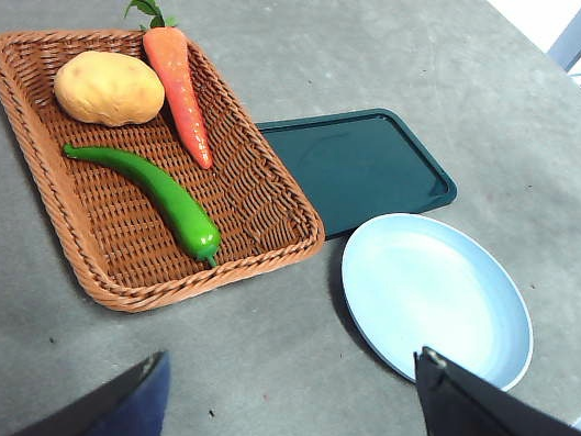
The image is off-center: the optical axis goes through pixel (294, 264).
**Determine where the carrot lies with respect to the gripper's fingertips, reporting x, y, z in mm with camera axes x right, y forward, z up.**
(-107, 330, 195)

**Tell me where the potato is, measured from the fingertips: x, y, z in mm, camera axes x right, y forward, z up.**
(-157, 292, 175)

**Determine where the pepper lies with respect to the gripper's fingertips, reporting x, y, z in mm with camera axes x right, y forward, z up.**
(-115, 278, 86)

